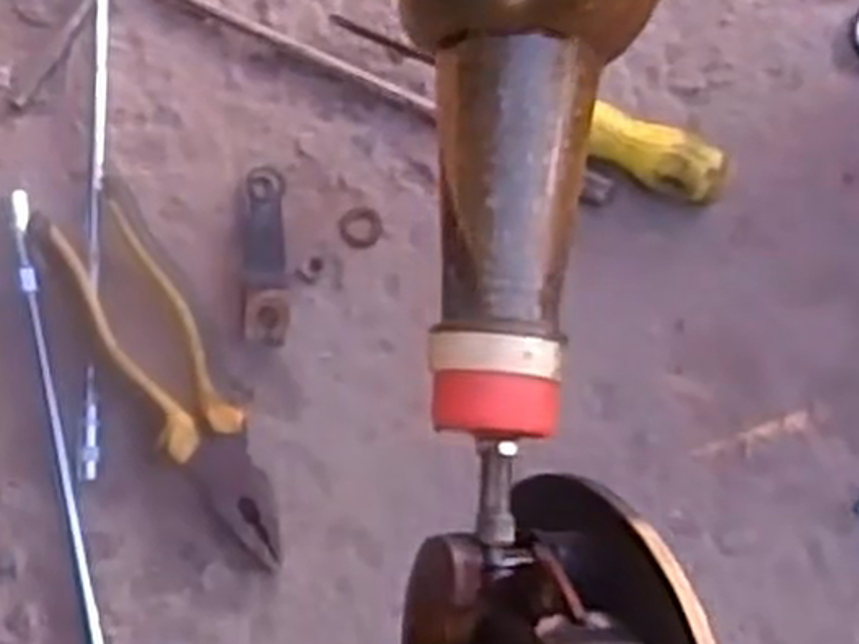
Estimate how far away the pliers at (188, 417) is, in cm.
57.6
